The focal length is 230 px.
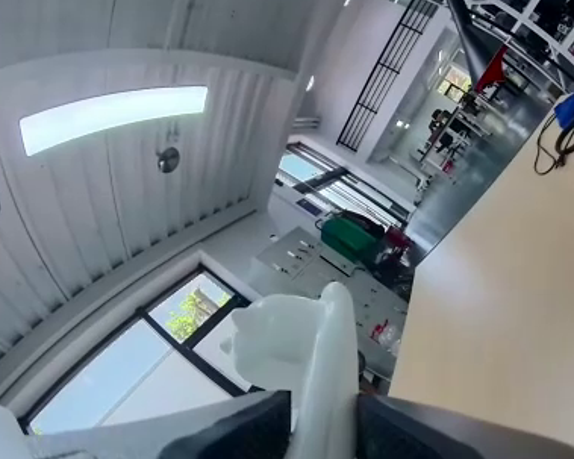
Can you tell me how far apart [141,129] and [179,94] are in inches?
18.86

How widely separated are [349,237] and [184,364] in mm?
2380

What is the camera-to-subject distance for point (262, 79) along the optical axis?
2.163 meters

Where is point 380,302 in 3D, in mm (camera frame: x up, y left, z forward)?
(-723, -955, 2123)

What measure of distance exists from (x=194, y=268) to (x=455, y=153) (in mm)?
5163

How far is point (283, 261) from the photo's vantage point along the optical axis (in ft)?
7.313

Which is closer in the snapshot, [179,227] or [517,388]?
[517,388]

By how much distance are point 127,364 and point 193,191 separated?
172.4 centimetres

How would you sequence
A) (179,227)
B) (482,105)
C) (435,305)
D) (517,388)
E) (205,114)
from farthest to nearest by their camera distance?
(482,105) > (179,227) > (205,114) > (435,305) > (517,388)

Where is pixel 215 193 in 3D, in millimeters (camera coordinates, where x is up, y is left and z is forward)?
(419, 797, 2633)

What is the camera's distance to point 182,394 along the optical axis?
1590 millimetres

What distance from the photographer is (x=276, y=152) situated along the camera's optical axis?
2698mm

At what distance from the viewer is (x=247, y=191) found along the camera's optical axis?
10.236 ft

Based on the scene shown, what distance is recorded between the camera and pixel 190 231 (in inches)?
97.82

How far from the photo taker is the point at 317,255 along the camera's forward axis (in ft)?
7.872

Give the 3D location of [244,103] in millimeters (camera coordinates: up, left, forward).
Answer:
(1218, 425, 2204)

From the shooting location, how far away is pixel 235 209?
2.986 meters

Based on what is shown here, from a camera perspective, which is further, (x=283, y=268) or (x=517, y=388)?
(x=283, y=268)

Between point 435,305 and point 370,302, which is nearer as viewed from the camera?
point 435,305

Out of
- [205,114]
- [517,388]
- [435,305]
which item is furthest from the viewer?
[205,114]

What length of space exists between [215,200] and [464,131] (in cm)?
472.6

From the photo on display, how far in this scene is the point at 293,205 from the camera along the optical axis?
11.691 feet

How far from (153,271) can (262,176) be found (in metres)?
1.663
